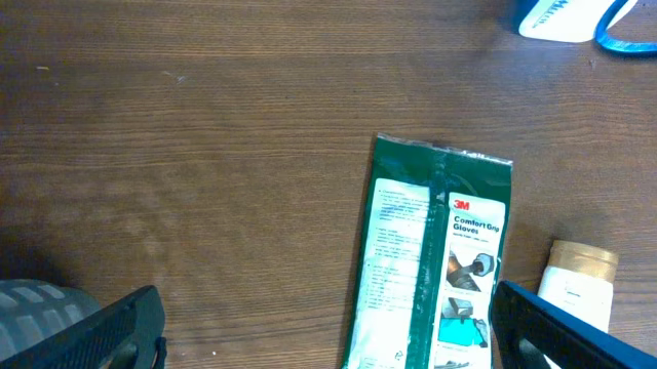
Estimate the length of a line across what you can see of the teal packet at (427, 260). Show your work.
True size: about 13.2 cm
Edge pixels: (361, 251), (499, 270)
Size in the image = sqrt((499 - 361)^2 + (270 - 251)^2) = 139 px
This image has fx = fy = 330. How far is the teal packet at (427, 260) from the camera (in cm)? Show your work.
Depth = focal length * true size / size in the image = 330 * 13.2 / 139 = 31.3 cm
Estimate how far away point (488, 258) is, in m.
0.31
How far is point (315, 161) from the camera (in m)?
0.32
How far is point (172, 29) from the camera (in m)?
0.33
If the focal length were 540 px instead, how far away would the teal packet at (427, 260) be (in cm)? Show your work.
Depth = focal length * true size / size in the image = 540 * 13.2 / 139 = 51.3 cm
